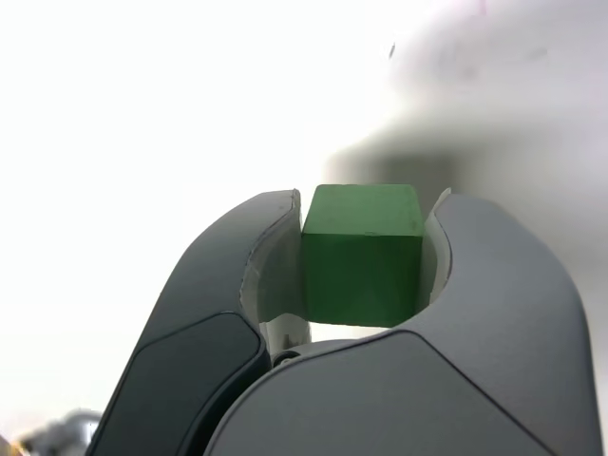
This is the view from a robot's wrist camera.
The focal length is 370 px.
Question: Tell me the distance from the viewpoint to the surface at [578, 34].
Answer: 7 in

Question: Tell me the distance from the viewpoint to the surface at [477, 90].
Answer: 7 in

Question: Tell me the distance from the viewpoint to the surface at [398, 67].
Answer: 8 in

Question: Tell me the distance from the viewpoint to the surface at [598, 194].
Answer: 8 in

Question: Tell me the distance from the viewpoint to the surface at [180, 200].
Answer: 10 in

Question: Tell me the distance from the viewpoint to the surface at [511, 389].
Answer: 2 in

